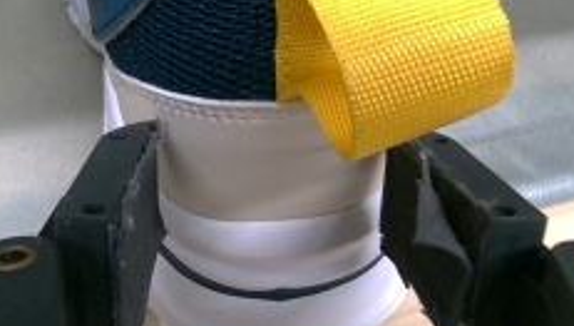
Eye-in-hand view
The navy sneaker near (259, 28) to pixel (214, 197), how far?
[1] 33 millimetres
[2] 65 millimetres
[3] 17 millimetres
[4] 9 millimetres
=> 1
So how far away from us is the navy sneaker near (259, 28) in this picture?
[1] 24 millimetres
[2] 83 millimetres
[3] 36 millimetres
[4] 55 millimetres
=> 2
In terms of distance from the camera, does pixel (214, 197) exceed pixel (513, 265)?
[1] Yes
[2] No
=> 1
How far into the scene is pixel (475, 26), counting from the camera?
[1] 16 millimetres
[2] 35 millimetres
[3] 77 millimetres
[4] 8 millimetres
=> 3
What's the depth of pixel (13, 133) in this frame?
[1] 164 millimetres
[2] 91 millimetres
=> 1
